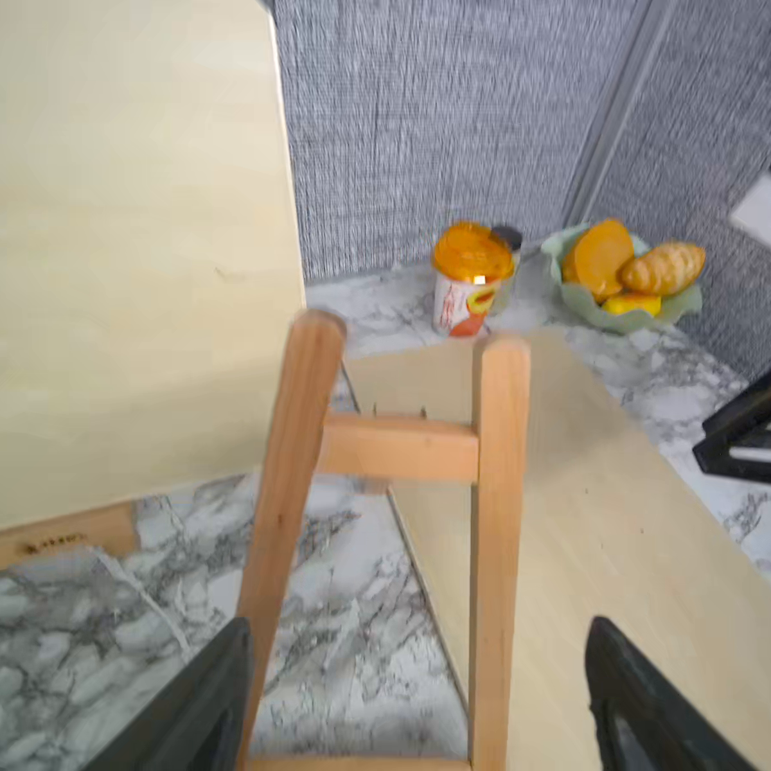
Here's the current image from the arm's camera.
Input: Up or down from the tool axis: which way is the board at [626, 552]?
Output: Down
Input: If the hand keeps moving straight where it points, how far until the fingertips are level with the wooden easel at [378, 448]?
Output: Approx. 2.9 in
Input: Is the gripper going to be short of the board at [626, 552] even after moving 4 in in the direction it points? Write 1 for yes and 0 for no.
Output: 1
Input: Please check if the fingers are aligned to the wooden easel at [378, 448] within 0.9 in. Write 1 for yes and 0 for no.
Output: 1
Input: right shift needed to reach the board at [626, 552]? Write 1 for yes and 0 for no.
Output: 1
